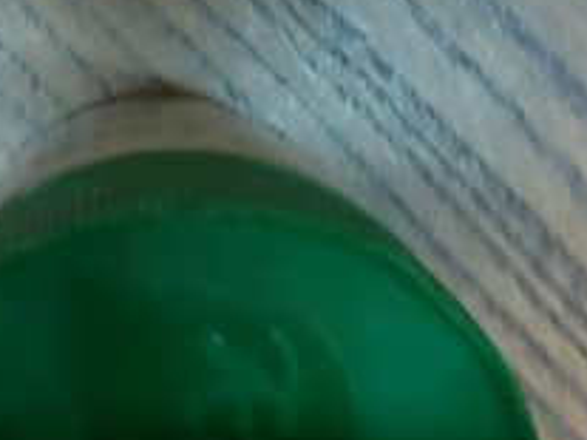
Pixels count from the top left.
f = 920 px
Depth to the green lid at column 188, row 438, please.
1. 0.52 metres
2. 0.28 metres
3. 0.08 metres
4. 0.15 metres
3
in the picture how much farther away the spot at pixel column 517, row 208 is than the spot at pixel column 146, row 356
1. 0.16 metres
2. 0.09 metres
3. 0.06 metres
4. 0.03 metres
2
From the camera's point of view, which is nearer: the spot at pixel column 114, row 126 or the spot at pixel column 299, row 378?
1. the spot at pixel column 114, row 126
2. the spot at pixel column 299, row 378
2
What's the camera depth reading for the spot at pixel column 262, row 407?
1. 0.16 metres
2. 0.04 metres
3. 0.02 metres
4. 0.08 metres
4
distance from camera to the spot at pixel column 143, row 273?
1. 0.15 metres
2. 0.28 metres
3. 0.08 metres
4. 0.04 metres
3
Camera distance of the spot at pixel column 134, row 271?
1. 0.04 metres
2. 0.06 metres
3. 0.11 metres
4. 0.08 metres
4
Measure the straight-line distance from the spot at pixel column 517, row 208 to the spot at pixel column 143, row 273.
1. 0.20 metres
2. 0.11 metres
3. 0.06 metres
2
